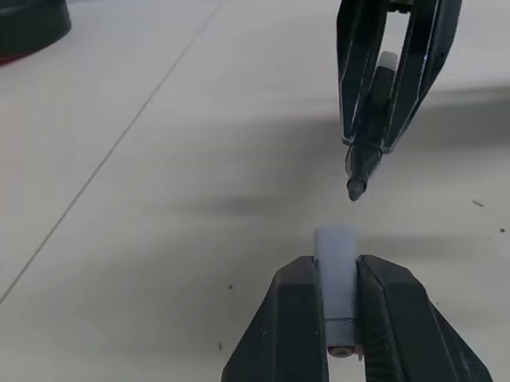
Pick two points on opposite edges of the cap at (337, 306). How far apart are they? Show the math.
Actual size ~ 2.8 cm
Edge pixels: (334, 225), (340, 357)
Apparent size = sqrt((340 - 334)**2 + (357 - 225)**2) = 132 px
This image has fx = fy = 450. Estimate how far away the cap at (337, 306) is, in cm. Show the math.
Distance from the camera = focal length * actual size / apparent size = 450 * 2.8 / 132 = 9.5 cm
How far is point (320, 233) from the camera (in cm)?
10.0
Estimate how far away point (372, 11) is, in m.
0.14
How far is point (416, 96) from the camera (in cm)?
12.8
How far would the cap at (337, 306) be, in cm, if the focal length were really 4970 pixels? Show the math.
Distance from the camera = focal length * actual size / apparent size = 4970 * 2.8 / 132 = 105.4 cm
